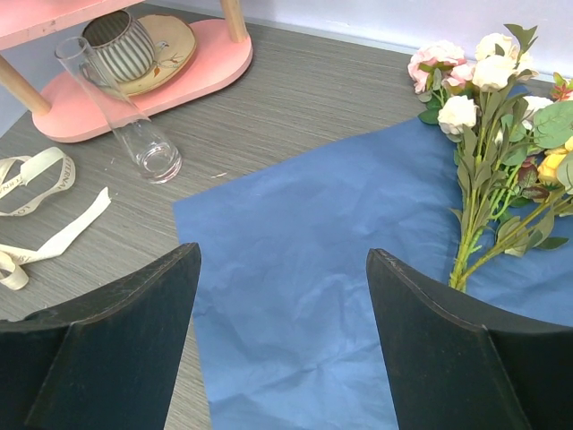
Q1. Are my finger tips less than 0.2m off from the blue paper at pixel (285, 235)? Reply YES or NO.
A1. NO

